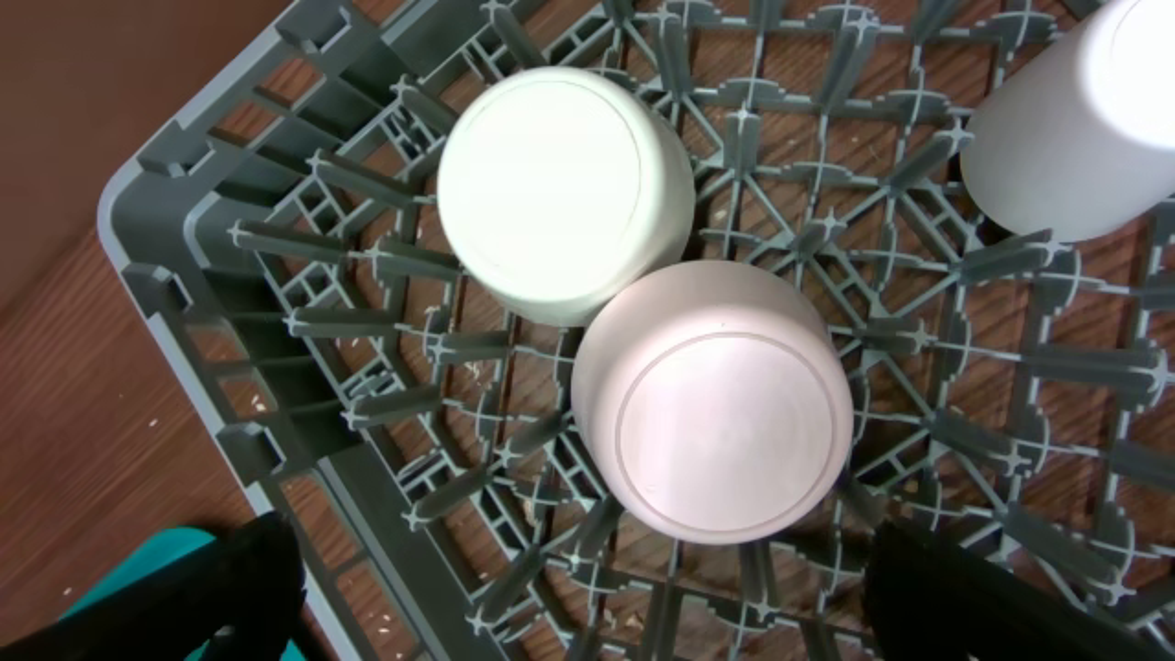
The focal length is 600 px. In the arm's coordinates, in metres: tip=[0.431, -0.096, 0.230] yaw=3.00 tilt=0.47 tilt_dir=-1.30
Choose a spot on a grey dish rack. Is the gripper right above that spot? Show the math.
Grey dish rack: pixel (276, 241)
Spot straight below the gripper: (653, 423)
Gap right in the picture ≈ -0.190 m
Gap up in the picture ≈ 0.079 m
Picture right, in the arm's axes = (cos(yaw), sin(yaw)) = (cos(3.00), sin(3.00)) = (-0.990, 0.141)
Picture up, in the arm's axes = (-sin(yaw), cos(yaw)) = (-0.141, -0.990)
Move = gap right * picture right + gap up * picture up = -0.190 * (-0.990, 0.141) + 0.079 * (-0.141, -0.990) = (0.177, -0.105) m
New position = tip + move = (0.431, -0.096) + (0.177, -0.105) = (0.608, -0.201) m
Length of the move = sqrt(0.177^2 + (-0.105)^2) = 0.206 m
Lined up (within 0.02 m)? 0.206 >= 0.02, so no
